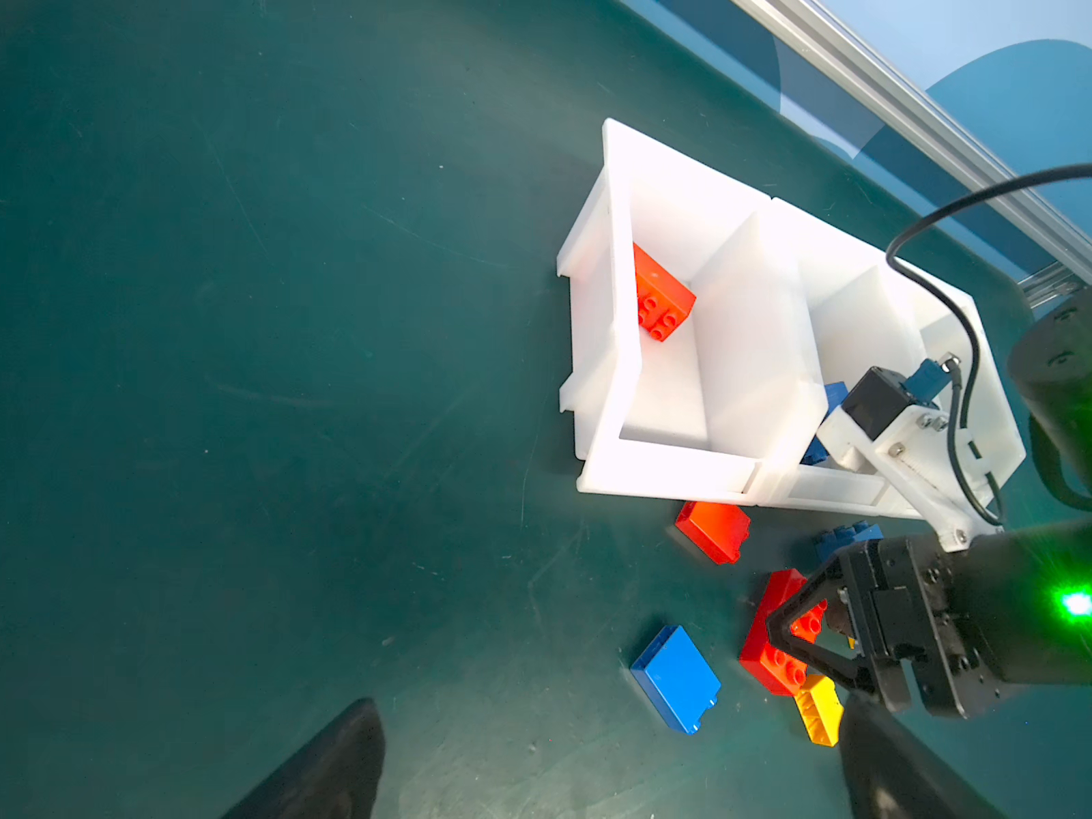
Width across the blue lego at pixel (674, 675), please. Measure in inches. 1.3 in
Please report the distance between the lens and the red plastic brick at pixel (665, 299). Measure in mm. 290 mm
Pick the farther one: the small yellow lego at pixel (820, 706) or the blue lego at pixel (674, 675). the small yellow lego
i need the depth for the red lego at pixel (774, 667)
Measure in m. 0.261 m
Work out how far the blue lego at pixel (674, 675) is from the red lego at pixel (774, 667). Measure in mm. 69 mm
